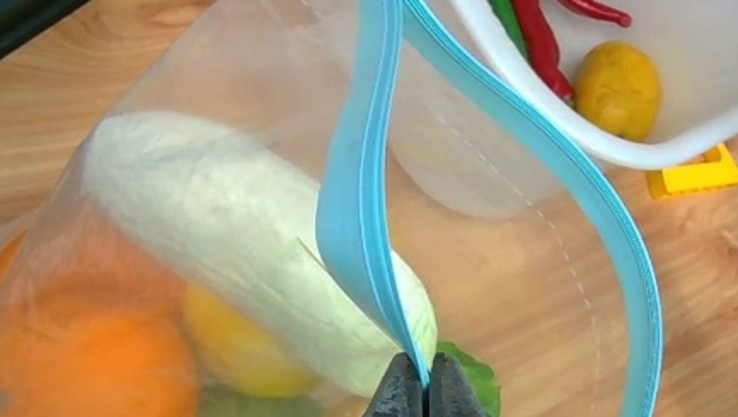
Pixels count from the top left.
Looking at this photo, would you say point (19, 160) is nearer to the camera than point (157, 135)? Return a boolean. false
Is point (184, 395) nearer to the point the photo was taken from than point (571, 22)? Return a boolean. true
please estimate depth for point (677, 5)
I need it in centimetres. 51.8 centimeters
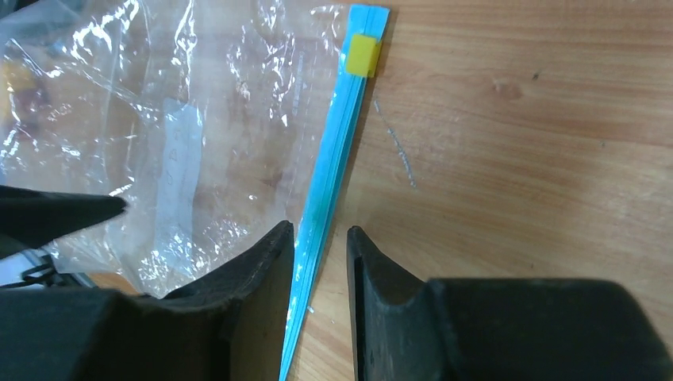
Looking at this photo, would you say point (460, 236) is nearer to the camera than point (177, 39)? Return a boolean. true
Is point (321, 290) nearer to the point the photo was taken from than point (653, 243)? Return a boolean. false
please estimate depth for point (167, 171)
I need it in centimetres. 24.0 centimeters
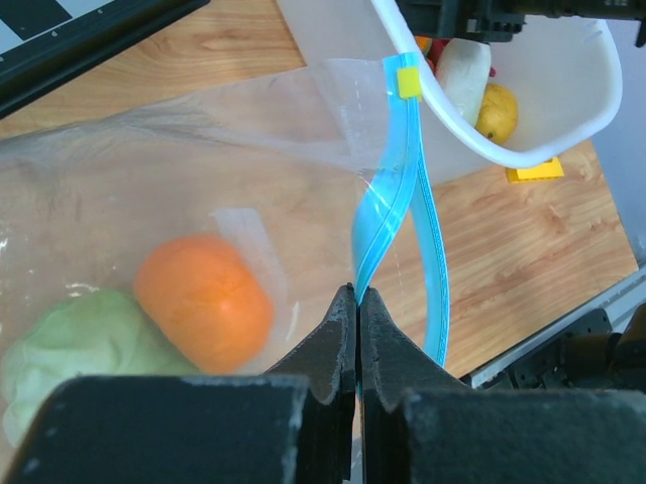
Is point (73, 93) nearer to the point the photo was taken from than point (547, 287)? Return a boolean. true
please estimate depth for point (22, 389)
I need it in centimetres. 27.4 centimeters
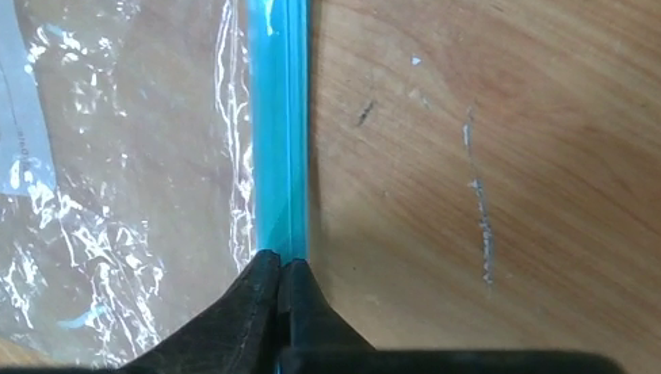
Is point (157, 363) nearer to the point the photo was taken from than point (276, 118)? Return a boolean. true
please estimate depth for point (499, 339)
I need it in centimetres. 14.0 centimeters
